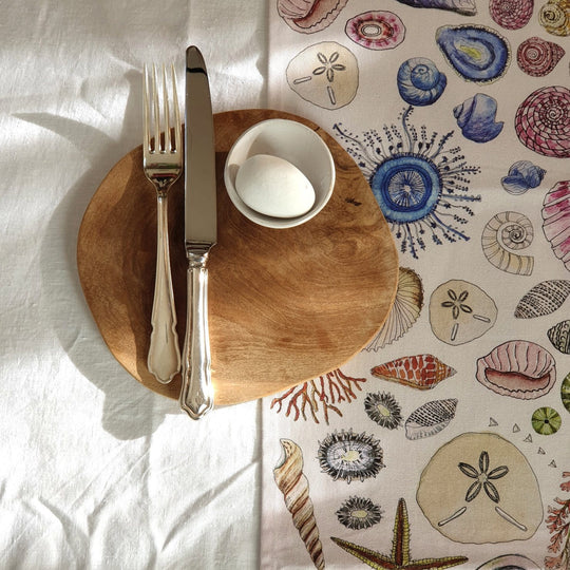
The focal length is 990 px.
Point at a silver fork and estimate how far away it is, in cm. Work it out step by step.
Pixel: (162, 178)
Edge pixels: (165, 68), (165, 381)
Span in pixels = 381 - 68 = 313 px
Physical span ≈ 21.5 cm
Depth = focal length · physical span / span in pixels = 990 · 21.5 / 313 = 68.0 cm
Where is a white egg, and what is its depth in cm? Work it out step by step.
Pixel: (273, 187)
Edge pixels: (238, 171), (312, 204)
Span in pixels = √((312 - 238)² + (204 - 171)²) = 81 px
Physical span ≈ 5.4 cm
Depth = focal length · physical span / span in pixels = 990 · 5.4 / 81 = 66.0 cm
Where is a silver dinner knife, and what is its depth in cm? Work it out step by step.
Pixel: (198, 232)
Edge pixels: (195, 416), (198, 52)
Span in pixels = √((198 - 195)² + (416 - 52)²) = 364 px
Physical span ≈ 24.5 cm
Depth = focal length · physical span / span in pixels = 990 · 24.5 / 364 = 66.6 cm
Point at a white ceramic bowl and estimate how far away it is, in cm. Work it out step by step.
Pixel: (288, 150)
Edge pixels: (230, 149), (334, 179)
Span in pixels = √((334 - 230)² + (179 - 149)²) = 108 px
Physical span ≈ 7.4 cm
Depth = focal length · physical span / span in pixels = 990 · 7.4 / 108 = 67.8 cm
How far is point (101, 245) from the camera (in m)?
0.68
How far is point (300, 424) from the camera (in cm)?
69.4
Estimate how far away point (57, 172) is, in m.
0.71
